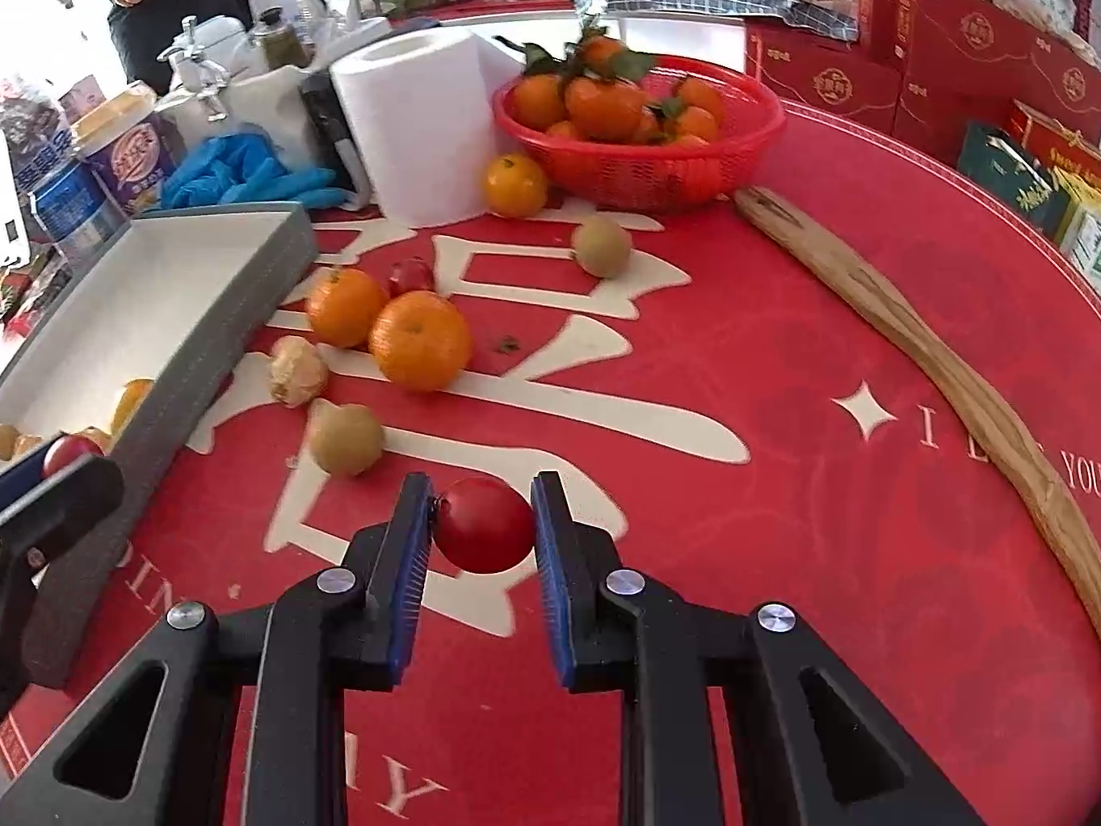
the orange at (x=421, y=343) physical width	3.7 cm.
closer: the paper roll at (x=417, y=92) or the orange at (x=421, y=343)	The orange.
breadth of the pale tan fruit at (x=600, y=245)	2.8 cm.
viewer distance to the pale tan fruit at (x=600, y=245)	20.9 cm.
